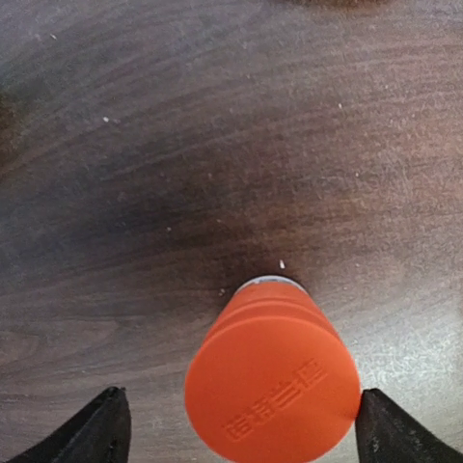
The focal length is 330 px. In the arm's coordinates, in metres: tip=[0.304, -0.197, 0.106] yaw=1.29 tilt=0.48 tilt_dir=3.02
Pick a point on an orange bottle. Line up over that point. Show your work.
Orange bottle: pixel (270, 381)
Going straight down, the gripper lands at: (243, 409)
Gap right in the image ≈ 0.008 m
Gap up in the image ≈ 0.014 m
Image right, in the arm's axes = (cos(yaw), sin(yaw)) = (cos(1.29), sin(1.29)) = (0.277, 0.961)
Image up, in the arm's axes = (-sin(yaw), cos(yaw)) = (-0.961, 0.277)
Move = gap right × image right + gap up × image up = 0.008 × (0.277, 0.961) + 0.014 × (-0.961, 0.277) = (-0.011, 0.012) m
Target = tip + move = (0.304, -0.197) + (-0.011, 0.012) = (0.293, -0.185) m
Length of the move = √((-0.011)² + 0.012²) = 0.016 m
Lined up already (within 0.02 m)? 0.016 < 0.02, so yes
